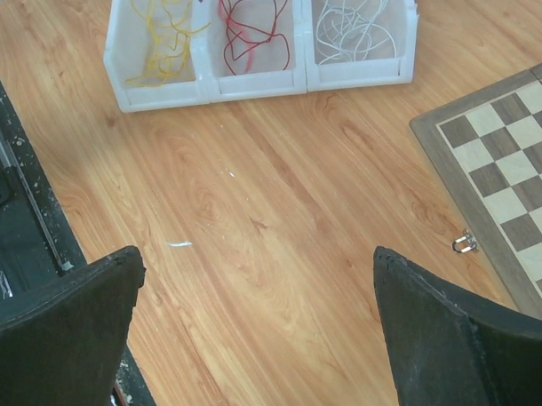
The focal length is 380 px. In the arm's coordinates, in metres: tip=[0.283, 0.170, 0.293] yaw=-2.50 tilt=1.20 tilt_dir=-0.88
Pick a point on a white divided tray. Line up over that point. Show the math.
White divided tray: at (198, 52)
Spot straight below the gripper: (300, 307)
Gap right in the image ≈ -0.105 m
Gap up in the image ≈ 0.283 m
Image right, in the arm's axes = (cos(yaw), sin(yaw)) = (cos(-2.50), sin(-2.50)) = (-0.801, -0.598)
Image up, in the arm's axes = (-sin(yaw), cos(yaw)) = (0.598, -0.801)
Move = gap right × image right + gap up × image up = -0.105 × (-0.801, -0.598) + 0.283 × (0.598, -0.801) = (0.253, -0.164) m
New position = tip + move = (0.283, 0.170) + (0.253, -0.164) = (0.536, 0.006) m
Distance to move = √(0.253² + (-0.164)²) = 0.302 m
Lined up before the move (within 0.02 m)? 0.302 ≥ 0.02, so no
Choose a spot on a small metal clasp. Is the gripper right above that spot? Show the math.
Small metal clasp: at (467, 239)
Spot straight below the gripper: (300, 307)
Gap right in the image ≈ 0.177 m
Gap up in the image ≈ 0.065 m
Image right, in the arm's axes = (cos(yaw), sin(yaw)) = (cos(-2.50), sin(-2.50)) = (-0.801, -0.598)
Image up, in the arm's axes = (-sin(yaw), cos(yaw)) = (0.598, -0.801)
Move = gap right × image right + gap up × image up = 0.177 × (-0.801, -0.598) + 0.065 × (0.598, -0.801) = (-0.103, -0.158) m
New position = tip + move = (0.283, 0.170) + (-0.103, -0.158) = (0.180, 0.012) m
Distance to move = √((-0.103)² + (-0.158)²) = 0.189 m
Lined up (within 0.02 m)? 0.189 ≥ 0.02, so no
